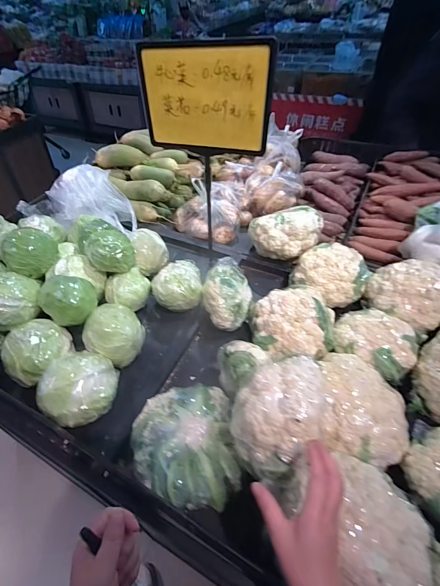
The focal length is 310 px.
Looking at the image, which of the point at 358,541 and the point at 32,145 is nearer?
the point at 358,541

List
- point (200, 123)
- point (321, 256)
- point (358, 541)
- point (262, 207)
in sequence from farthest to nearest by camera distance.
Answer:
point (262, 207) → point (321, 256) → point (200, 123) → point (358, 541)

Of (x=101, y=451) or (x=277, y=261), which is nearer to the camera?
(x=101, y=451)

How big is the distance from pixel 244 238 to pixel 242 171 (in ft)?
1.209

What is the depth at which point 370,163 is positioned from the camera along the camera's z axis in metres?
1.435

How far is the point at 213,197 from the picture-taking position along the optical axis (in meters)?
1.193

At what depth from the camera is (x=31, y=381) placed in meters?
0.690

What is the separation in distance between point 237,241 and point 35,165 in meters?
1.849

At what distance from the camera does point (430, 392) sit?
69.9 cm

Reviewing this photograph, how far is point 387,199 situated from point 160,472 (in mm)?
1098

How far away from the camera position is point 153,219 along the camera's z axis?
1186mm

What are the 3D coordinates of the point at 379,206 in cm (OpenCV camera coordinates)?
(53.7, -29.8, 116.4)

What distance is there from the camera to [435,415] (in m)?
0.716

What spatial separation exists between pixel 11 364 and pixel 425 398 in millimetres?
923

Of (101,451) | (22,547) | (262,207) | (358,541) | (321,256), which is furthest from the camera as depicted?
(22,547)

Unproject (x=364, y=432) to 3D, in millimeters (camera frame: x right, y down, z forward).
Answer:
(250, 247, 585)

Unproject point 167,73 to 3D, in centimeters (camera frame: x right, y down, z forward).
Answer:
(-12.1, -47.8, 67.7)

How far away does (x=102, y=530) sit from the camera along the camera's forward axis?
12.92 inches

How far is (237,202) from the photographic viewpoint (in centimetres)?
122.7

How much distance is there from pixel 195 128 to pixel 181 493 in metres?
0.763

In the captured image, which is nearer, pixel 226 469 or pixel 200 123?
pixel 226 469

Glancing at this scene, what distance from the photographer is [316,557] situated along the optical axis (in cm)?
35.1

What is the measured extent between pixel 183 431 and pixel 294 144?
4.104ft
